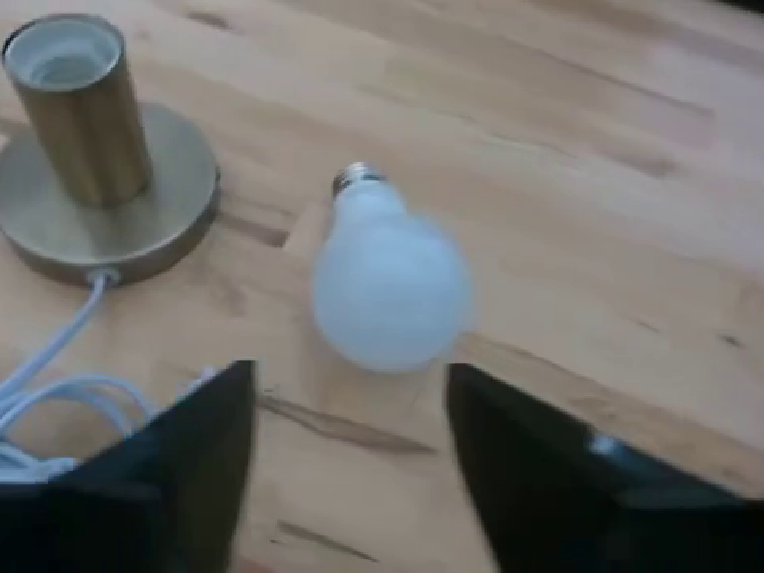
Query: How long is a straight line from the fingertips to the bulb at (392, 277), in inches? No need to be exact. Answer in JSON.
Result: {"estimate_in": 3}
